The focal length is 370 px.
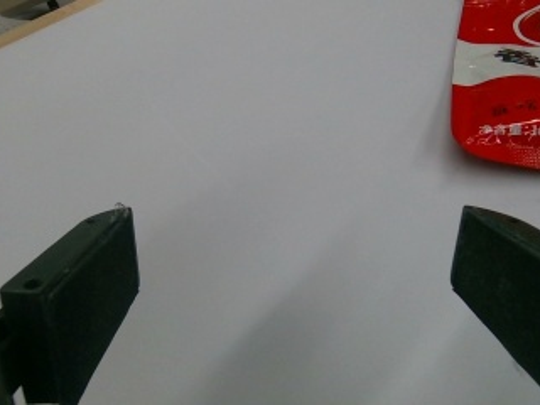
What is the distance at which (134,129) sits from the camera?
23.7 centimetres

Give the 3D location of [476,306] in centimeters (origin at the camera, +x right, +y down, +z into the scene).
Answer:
(5.0, 2.5, 9.0)

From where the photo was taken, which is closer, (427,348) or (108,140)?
(427,348)

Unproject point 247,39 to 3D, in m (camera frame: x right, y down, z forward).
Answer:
(-0.018, -0.130, 0.290)

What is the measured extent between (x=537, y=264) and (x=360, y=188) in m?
0.120

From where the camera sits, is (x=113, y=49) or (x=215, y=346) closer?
(x=215, y=346)

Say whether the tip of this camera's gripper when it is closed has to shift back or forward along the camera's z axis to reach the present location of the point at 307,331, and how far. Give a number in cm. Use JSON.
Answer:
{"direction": "forward", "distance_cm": 3.5}

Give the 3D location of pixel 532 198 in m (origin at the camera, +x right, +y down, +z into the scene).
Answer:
(0.123, -0.002, 0.176)

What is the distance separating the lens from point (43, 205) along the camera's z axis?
0.204 metres

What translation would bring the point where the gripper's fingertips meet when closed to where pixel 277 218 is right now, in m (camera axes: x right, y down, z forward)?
(-0.001, 0.001, 0.070)

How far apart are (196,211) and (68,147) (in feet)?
0.359

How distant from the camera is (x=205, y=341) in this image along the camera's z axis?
0.150m

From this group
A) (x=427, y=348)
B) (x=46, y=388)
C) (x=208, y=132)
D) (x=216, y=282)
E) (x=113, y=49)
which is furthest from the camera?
(x=113, y=49)

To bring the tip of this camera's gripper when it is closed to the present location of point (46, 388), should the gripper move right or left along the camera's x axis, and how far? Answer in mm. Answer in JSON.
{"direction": "left", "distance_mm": 44}

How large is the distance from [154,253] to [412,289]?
0.119 m

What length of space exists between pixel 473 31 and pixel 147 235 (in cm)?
25.9

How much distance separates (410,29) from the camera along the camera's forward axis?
27.4cm

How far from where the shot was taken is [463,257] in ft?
0.306

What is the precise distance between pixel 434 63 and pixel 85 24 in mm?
308

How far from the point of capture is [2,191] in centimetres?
21.4

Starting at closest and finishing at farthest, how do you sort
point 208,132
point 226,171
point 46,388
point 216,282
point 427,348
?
point 46,388, point 427,348, point 216,282, point 226,171, point 208,132

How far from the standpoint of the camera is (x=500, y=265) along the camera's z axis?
8.1 centimetres

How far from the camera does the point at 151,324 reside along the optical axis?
156 millimetres

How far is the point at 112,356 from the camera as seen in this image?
5.86 inches

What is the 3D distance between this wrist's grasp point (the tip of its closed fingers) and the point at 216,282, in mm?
66

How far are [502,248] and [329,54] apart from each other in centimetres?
21.8
